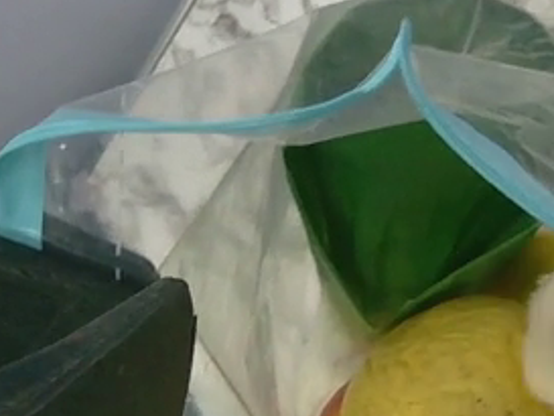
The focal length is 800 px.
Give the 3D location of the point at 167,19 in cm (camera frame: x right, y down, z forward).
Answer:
(-8.1, -14.3, 61.9)

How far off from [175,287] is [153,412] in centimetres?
2.3

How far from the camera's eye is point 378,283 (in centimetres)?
24.7

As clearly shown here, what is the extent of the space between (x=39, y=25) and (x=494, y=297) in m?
0.438

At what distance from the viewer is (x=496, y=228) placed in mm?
238

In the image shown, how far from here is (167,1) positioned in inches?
23.85

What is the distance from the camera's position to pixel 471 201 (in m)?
0.233

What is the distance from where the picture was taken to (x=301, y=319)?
441mm

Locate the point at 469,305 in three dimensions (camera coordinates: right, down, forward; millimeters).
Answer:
(57, 29, 232)

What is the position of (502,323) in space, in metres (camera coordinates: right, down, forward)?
(0.063, 0.033, 0.218)

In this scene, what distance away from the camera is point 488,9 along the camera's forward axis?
24.4 centimetres

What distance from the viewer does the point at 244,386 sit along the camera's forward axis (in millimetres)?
474

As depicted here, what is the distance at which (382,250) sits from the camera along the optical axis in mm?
241

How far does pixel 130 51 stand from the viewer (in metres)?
0.625
